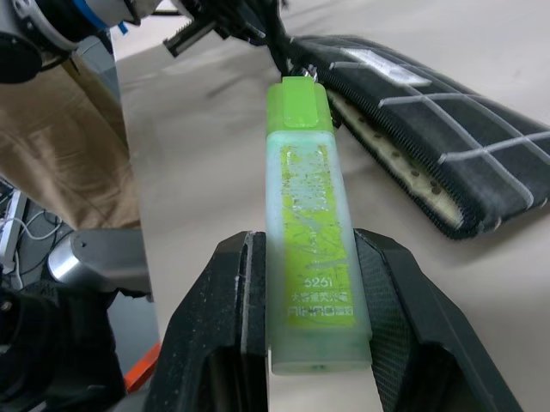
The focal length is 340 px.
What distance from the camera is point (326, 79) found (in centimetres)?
20.7

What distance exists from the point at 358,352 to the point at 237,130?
0.244m

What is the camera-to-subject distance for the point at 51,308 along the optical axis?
0.295 meters

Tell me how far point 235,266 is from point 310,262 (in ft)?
0.062

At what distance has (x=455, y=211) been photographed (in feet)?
0.476

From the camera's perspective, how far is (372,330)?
0.073m

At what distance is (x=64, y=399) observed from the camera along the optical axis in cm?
27.8

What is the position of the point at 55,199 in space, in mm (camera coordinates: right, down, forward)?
(-490, -16, 760)

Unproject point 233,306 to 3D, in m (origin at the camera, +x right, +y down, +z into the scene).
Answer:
(-0.007, 0.019, 0.063)

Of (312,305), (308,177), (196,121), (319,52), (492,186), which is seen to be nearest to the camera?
(312,305)

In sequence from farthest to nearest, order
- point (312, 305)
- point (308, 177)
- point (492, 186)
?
point (492, 186), point (308, 177), point (312, 305)

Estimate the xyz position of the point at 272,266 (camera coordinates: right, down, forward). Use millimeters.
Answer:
(0, 14, 81)

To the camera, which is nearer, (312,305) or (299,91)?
(312,305)

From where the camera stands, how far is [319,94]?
132 mm

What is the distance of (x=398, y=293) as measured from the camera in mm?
65

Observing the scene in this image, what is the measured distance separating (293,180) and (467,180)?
0.284ft

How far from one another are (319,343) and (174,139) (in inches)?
10.60

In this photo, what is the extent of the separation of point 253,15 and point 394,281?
0.793 feet

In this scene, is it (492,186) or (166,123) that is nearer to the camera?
(492,186)

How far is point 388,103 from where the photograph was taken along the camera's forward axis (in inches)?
6.81

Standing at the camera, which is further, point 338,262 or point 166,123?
point 166,123

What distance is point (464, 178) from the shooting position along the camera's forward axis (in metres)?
0.144
